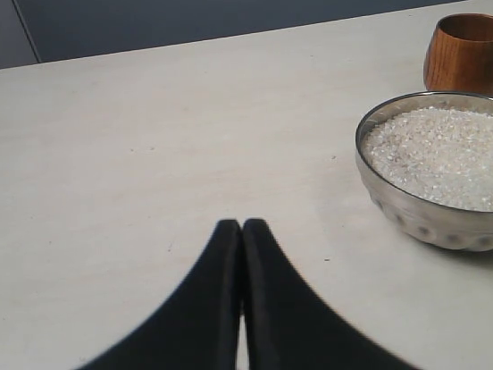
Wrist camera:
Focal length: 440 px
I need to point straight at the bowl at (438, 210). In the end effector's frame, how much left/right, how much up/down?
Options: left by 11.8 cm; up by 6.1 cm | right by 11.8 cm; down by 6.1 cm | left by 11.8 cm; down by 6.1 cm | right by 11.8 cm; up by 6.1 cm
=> right by 11.8 cm; down by 6.1 cm
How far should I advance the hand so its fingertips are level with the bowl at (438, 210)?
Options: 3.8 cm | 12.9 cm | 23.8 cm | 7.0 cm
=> 12.9 cm
